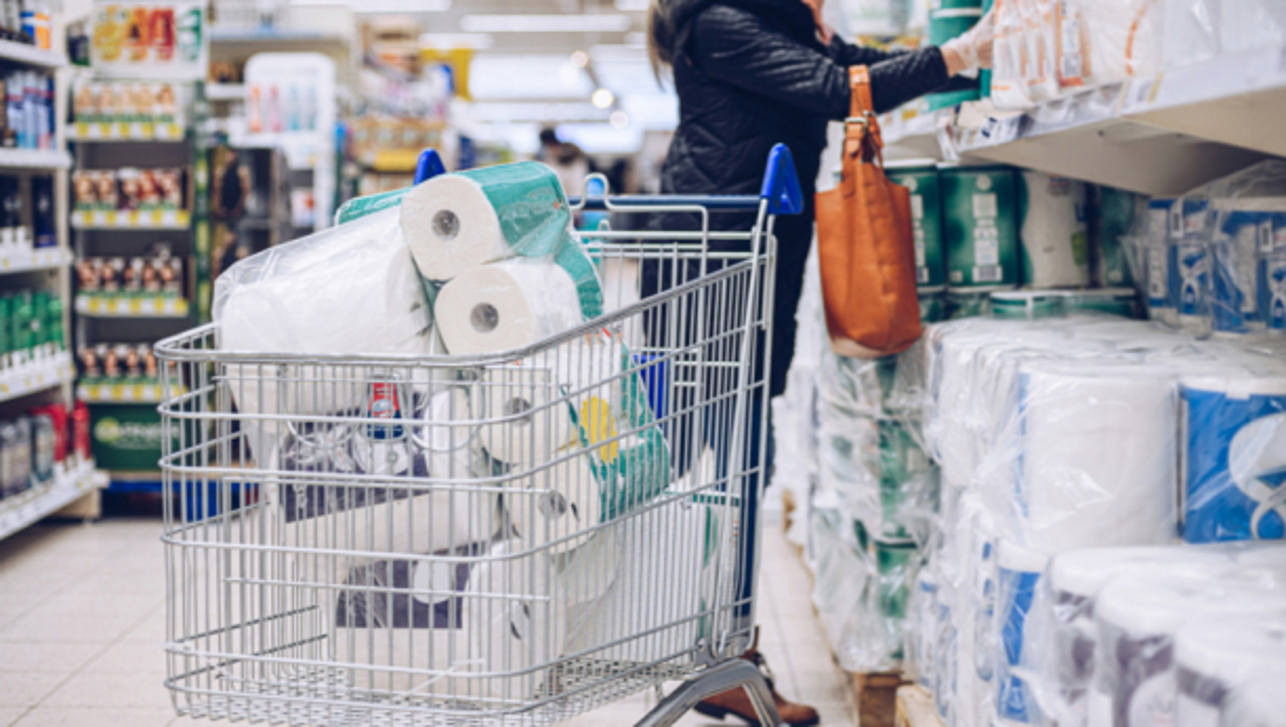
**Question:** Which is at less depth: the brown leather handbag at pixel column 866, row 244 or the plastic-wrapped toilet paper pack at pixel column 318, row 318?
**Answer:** Closer: the plastic-wrapped toilet paper pack

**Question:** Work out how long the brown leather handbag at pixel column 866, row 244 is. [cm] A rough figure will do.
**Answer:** close to 47 centimetres

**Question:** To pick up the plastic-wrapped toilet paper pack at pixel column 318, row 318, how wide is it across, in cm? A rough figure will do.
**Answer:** Around 29 centimetres, I'd say.

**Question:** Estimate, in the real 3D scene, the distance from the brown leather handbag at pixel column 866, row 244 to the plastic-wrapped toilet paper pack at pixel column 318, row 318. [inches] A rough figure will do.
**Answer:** 38 inches or so.

